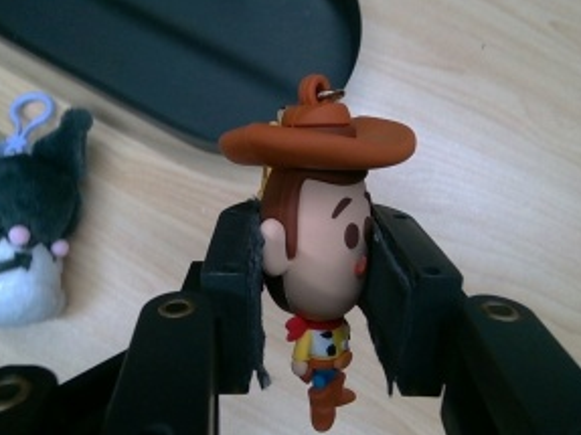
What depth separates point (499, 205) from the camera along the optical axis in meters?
0.296

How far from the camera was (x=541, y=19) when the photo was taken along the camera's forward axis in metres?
0.314

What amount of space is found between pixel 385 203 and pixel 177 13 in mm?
191

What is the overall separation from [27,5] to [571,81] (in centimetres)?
37.7

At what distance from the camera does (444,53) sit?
0.307 meters

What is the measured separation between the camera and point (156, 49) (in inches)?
11.60

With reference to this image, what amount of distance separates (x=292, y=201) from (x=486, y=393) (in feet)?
0.157

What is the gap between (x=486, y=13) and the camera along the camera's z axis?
0.312 meters

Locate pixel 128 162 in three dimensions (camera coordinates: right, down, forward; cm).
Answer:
(-10.7, -3.6, 28.7)

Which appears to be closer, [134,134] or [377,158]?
[377,158]

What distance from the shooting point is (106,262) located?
279 mm

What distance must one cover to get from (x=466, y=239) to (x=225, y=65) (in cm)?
19.8

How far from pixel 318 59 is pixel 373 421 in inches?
9.41

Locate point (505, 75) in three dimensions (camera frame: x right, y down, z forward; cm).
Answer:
(14.7, -9.7, 30.7)

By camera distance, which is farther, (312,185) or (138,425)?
(312,185)

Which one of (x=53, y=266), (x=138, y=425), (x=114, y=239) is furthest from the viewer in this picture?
(x=114, y=239)

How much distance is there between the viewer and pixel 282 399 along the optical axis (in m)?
0.274

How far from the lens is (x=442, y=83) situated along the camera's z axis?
304mm

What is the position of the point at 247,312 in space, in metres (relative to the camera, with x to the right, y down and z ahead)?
(-0.008, 0.017, 0.077)

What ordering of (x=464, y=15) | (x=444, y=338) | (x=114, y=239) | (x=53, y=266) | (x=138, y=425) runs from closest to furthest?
(x=138, y=425) → (x=444, y=338) → (x=53, y=266) → (x=114, y=239) → (x=464, y=15)

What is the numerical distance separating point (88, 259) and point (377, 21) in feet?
0.828

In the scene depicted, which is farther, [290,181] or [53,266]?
[53,266]

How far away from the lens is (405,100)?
30.1 centimetres
